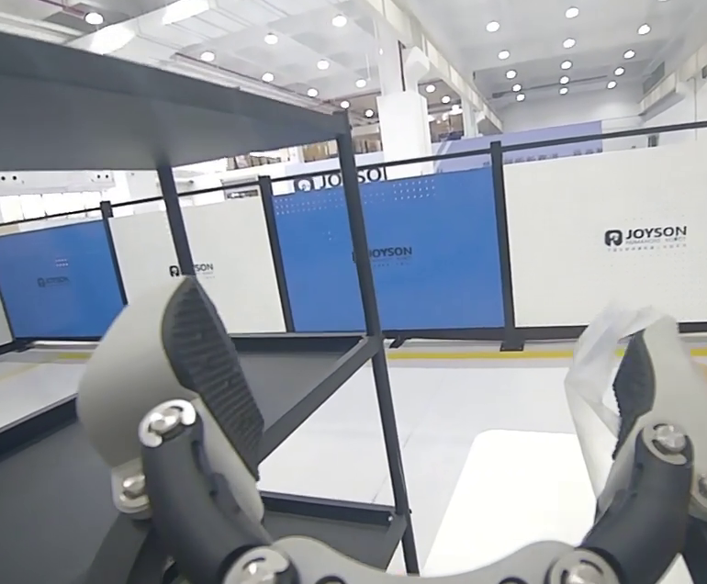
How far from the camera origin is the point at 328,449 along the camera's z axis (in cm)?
178.4

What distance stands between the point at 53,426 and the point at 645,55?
6905mm

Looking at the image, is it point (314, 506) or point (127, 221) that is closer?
point (314, 506)

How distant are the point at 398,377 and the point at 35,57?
7.258 ft

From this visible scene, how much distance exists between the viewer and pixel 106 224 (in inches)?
134.08

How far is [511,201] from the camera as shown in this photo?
230.0 centimetres

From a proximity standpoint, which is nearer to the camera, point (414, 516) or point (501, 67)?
point (414, 516)

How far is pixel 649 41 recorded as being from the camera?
4967 millimetres

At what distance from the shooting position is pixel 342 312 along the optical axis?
285.7cm

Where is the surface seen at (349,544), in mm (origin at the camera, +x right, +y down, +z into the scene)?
(-8, 435, 756)

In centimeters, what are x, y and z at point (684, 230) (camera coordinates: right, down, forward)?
(166.2, -31.6, 197.2)

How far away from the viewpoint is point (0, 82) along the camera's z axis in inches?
11.44

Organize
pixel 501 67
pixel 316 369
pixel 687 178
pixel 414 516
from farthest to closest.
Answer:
pixel 501 67
pixel 687 178
pixel 414 516
pixel 316 369

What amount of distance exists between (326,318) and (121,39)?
159.81 inches

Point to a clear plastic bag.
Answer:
[591, 384]

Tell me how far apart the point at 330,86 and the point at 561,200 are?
488.2 cm

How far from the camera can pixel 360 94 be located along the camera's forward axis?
20.430 ft

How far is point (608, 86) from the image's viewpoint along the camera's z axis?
17.487ft
